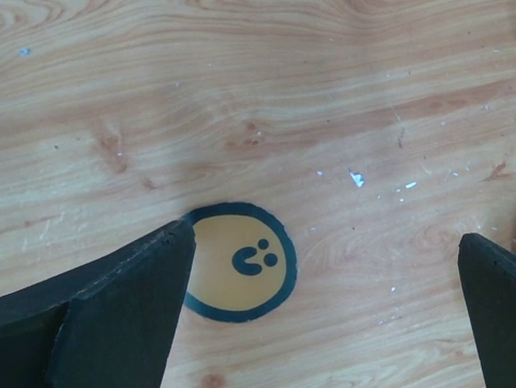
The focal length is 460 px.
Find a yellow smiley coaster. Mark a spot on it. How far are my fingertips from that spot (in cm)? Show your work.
Where the fingertips would meet: pixel (325, 238), depth ~ 14.9 cm
Yellow smiley coaster: pixel (244, 260), depth ~ 32.0 cm
Forward = object depth - fingertip depth = 32.0 - 14.9 = 17.1 cm
Right of the fingertips ~ -5.6 cm
Down from the fingertips ~ 3.7 cm
Distance = sqrt(forward**2 + right**2 + down**2) = sqrt(17.1**2 + (-5.6)**2 + 3.7**2) = 18.4 cm
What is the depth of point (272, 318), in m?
0.325
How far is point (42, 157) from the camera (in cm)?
29.1
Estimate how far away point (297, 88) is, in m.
0.329
